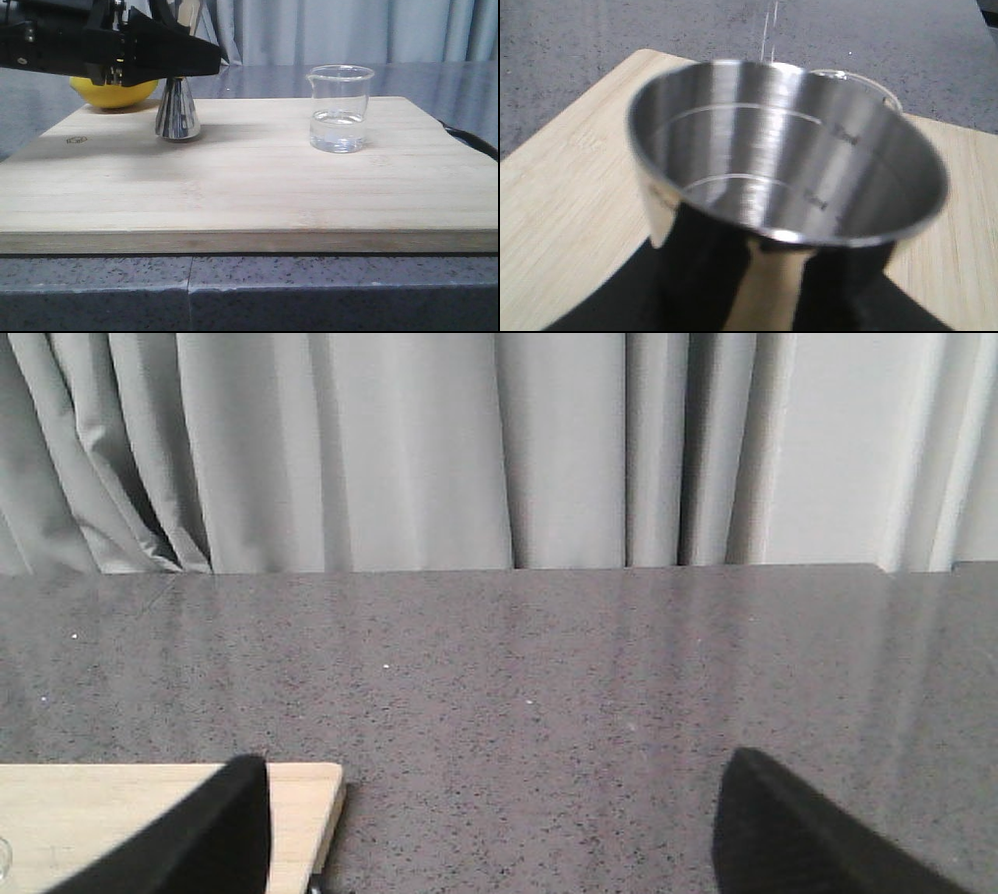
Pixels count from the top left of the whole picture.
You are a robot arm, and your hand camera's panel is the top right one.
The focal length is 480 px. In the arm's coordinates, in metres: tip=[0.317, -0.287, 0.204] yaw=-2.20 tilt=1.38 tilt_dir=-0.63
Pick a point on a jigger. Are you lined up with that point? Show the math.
Jigger: at (788, 153)
Where the gripper would land if it went straight down: (746, 240)
Offset right in the picture ~ 0.006 m
Offset up in the picture ~ -0.002 m
Picture right, in the arm's axes = (cos(yaw), sin(yaw)) = (cos(-2.20), sin(-2.20)) = (-0.589, -0.808)
Picture up, in the arm's axes = (-sin(yaw), cos(yaw)) = (0.808, -0.589)
Move = offset right * picture right + offset up * picture up = 0.006 * (-0.589, -0.808) + (-0.002) * (0.808, -0.589) = (-0.005, -0.004) m
Target = tip + move = (0.317, -0.287) + (-0.005, -0.004) = (0.312, -0.291) m
Length of the move = sqrt((-0.005)**2 + (-0.004)**2) = 0.006 m
Lined up (within 0.02 m)? 0.006 < 0.02, so yes
